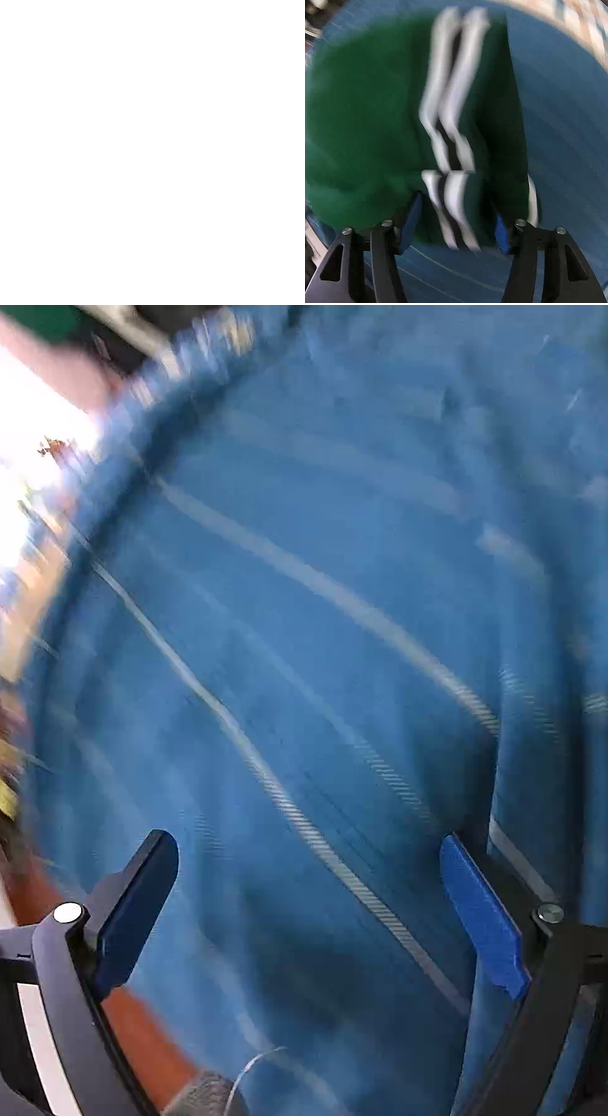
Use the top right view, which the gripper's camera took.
Prompt: i need the depth for the spot at column 569, row 155
Give it in cm.
Response: 17.3

Prompt: Calculate the distance from the spot at column 543, row 193 to the spot at column 533, row 106. Give it in cm.
Response: 13.0

Prompt: Give me the range from the camera to the spot at column 533, row 106. Give it in cm.
Response: 18.4

Prompt: What depth would a depth sensor at the camera report for the spot at column 527, row 129? Give it in cm.
Response: 18.4

Prompt: Of the spot at column 563, row 222 and the spot at column 511, row 249, which one is farther from the camera?
Response: spot at column 563, row 222

Prompt: From this vantage point, how far off is the spot at column 461, row 251? Give it in cm.
Response: 18.5

Prompt: What's the range from the camera to the spot at column 543, row 193? Give it in cm.
Response: 17.8

